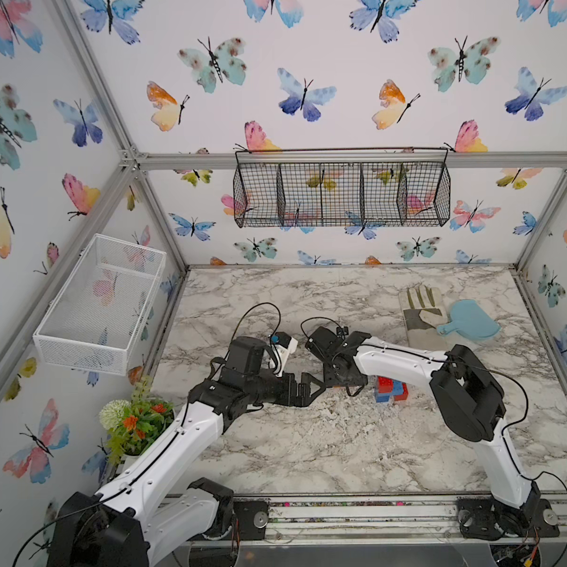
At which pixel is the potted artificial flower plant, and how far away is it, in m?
(132, 425), 0.691 m
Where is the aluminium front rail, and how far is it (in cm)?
(386, 518), 76.4 cm
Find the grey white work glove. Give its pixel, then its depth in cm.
(429, 302), 112.3 cm
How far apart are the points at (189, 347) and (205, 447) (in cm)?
55.4
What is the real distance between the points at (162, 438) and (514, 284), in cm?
113.0
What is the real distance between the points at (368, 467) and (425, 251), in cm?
73.2
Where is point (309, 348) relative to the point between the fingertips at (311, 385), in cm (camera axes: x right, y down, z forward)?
-0.3, -8.4, -1.2
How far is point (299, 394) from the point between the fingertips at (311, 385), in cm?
9.6
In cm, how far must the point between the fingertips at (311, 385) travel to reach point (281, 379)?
10.4
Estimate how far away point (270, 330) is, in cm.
107.0
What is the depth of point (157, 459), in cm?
46.9
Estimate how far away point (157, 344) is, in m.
1.092
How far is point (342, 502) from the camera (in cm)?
78.5
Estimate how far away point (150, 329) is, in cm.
108.3
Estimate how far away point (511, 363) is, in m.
0.998
